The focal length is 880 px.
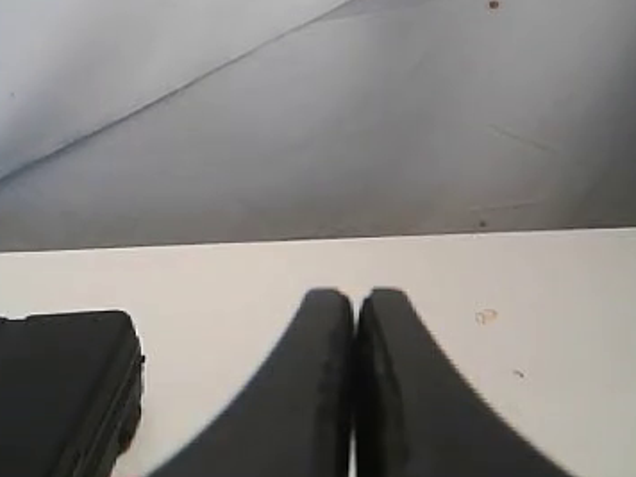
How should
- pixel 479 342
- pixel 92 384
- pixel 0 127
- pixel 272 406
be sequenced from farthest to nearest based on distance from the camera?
pixel 0 127 > pixel 479 342 > pixel 92 384 > pixel 272 406

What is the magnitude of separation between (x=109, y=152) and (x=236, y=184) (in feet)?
0.522

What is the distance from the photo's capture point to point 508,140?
3.385 ft

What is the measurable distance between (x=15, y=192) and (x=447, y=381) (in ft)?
3.602

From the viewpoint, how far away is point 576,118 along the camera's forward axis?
101.2cm

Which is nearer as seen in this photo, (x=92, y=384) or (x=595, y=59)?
(x=92, y=384)

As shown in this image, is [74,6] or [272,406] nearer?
[272,406]

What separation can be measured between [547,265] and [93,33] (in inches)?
23.94

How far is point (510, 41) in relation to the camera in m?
0.982

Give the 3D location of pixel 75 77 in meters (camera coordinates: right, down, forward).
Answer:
(-0.286, -0.191, 1.040)

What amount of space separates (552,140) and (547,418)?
1.883 feet

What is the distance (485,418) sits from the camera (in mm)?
84

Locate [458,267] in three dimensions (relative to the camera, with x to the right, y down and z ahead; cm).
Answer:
(11.0, 2.2, 69.1)

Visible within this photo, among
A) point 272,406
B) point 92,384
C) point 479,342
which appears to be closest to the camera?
point 272,406

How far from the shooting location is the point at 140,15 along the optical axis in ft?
3.291

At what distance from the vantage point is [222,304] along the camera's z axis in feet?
2.192

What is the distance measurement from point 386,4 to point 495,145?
8.39 inches

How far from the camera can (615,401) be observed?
526mm

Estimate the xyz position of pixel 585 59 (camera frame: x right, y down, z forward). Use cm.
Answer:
(30.4, -20.3, 98.1)

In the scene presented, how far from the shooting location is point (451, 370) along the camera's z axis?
95 millimetres

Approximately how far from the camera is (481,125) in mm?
1027

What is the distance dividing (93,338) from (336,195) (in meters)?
0.600

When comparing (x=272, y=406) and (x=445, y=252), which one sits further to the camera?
(x=445, y=252)
